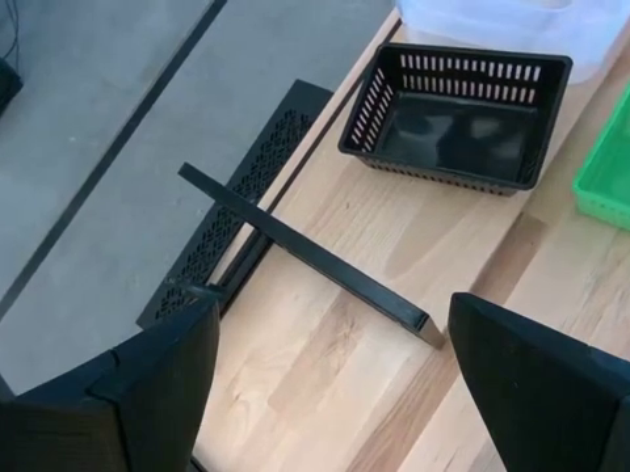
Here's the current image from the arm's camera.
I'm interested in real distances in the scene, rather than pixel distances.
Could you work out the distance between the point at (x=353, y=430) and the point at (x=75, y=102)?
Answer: About 218.6 centimetres.
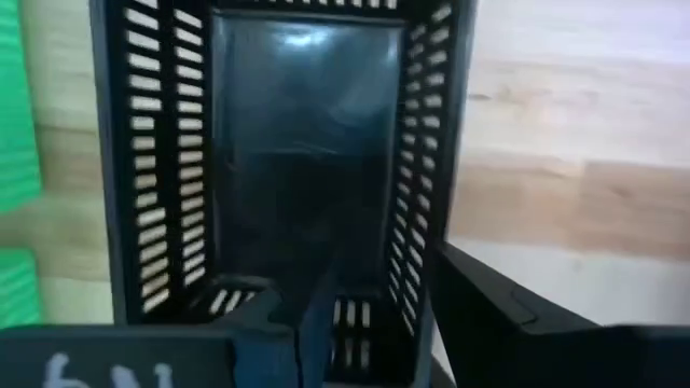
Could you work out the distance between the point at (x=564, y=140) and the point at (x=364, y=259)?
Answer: About 10.9 centimetres.
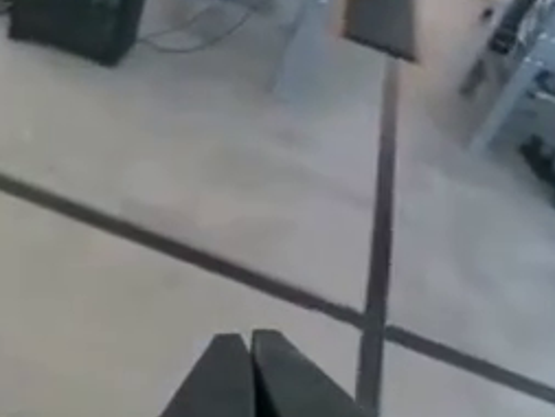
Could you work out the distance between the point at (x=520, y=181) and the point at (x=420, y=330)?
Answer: About 129.4 centimetres.
